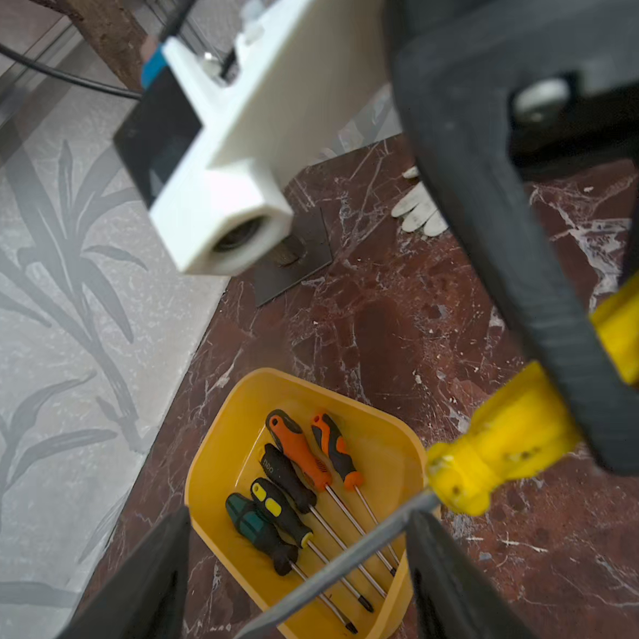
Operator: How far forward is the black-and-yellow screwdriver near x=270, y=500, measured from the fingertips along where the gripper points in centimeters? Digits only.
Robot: 19
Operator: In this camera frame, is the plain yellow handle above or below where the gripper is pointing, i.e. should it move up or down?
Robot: up
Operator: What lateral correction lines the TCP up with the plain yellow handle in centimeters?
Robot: right 5
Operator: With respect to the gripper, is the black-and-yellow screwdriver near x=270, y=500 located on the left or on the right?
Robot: left
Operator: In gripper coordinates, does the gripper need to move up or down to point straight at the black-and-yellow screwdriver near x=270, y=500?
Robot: down
